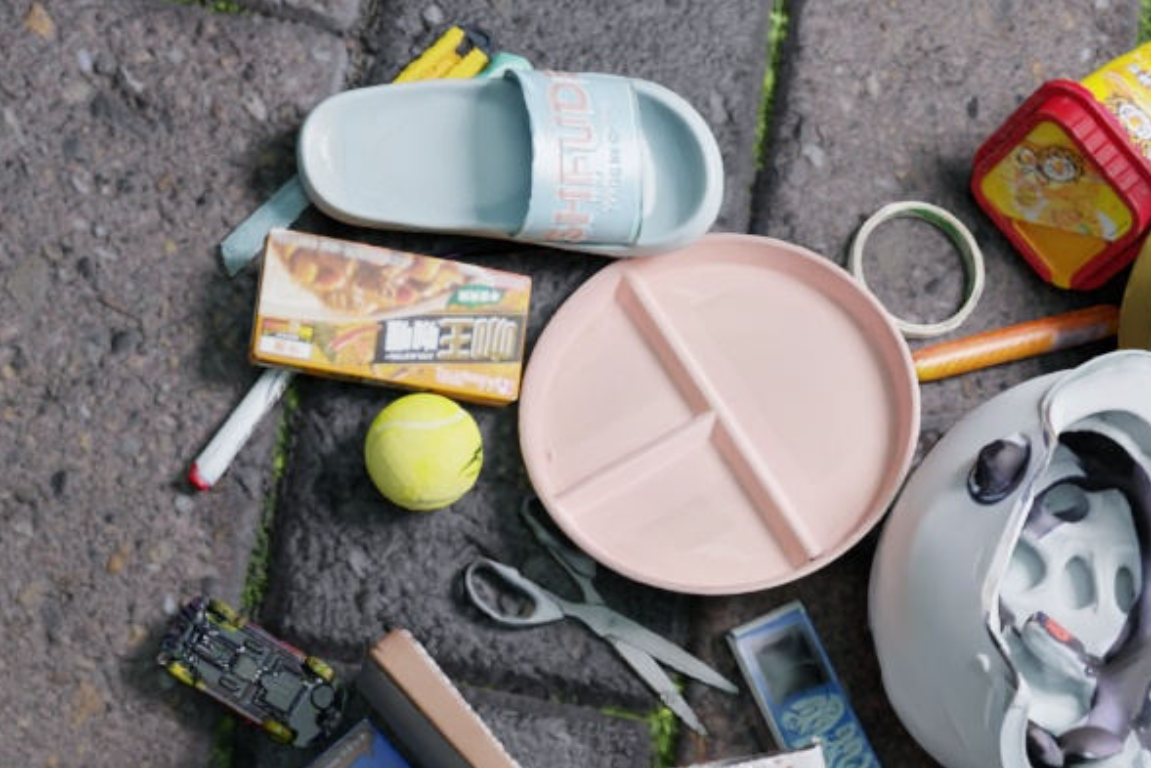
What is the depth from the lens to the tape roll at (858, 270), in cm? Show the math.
Edges: (871, 213), (966, 320)
Real size across the view ≈ 8.9 cm
Size in the image = √((966 − 871)² + (320 − 213)²) = 143 px
Focal length ≈ 1790 px
Distance = focal length × real size / size in the image = 1790 × 8.9 / 143 = 111.4 cm
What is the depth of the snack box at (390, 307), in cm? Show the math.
Edges: (258, 296), (527, 340)
Real size across the view ≈ 15.6 cm
Size in the image = √((527 − 258)² + (340 − 296)²) = 273 px
Distance = focal length × real size / size in the image = 1790 × 15.6 / 273 = 102.3 cm
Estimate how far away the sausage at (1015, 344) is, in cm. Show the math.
Edges: (914, 368), (1119, 317)
Real size across the view ≈ 13.1 cm
Size in the image = √((1119 − 914)² + (368 − 317)²) = 211 px
Distance = focal length × real size / size in the image = 1790 × 13.1 / 211 = 111.1 cm
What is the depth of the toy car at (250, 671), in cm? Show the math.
Edges: (169, 622), (340, 722)
Real size across the view ≈ 10.9 cm
Size in the image = √((340 − 169)² + (722 − 622)²) = 198 px
Distance = focal length × real size / size in the image = 1790 × 10.9 / 198 = 98.5 cm
